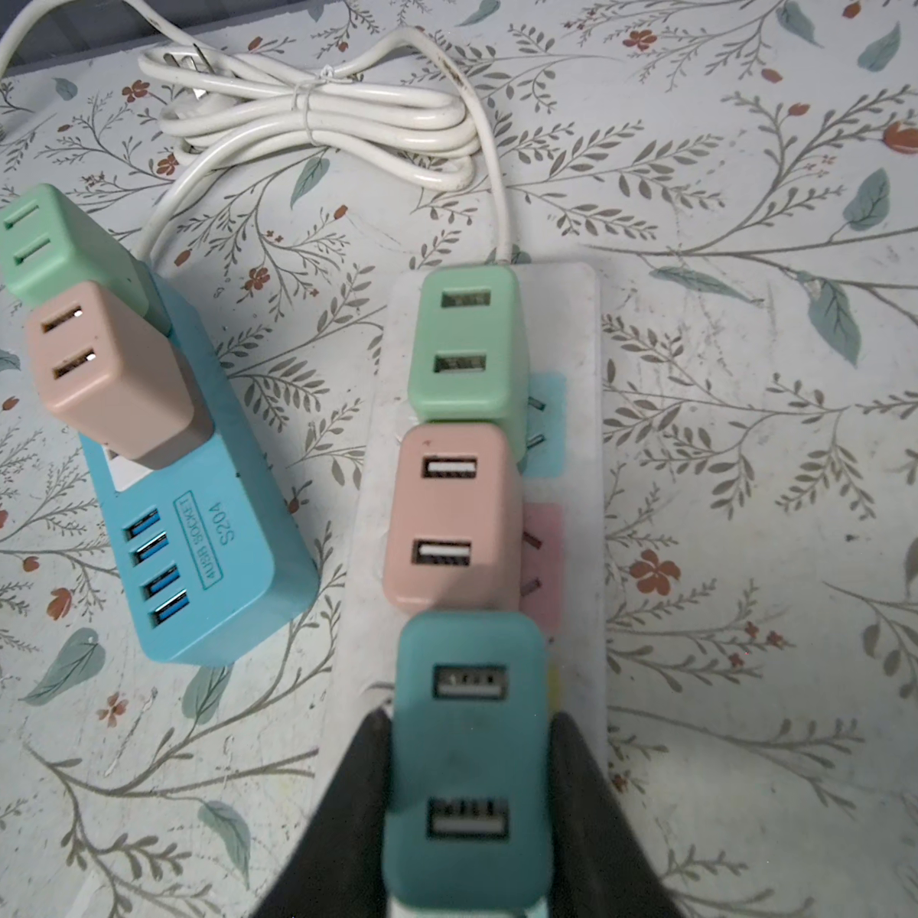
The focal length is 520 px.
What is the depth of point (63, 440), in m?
0.234
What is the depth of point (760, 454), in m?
0.178
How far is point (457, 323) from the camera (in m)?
0.128
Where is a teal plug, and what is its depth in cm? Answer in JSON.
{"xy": [470, 843], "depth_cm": 7.6}
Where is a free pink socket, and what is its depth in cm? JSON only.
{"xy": [454, 540], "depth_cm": 10.9}
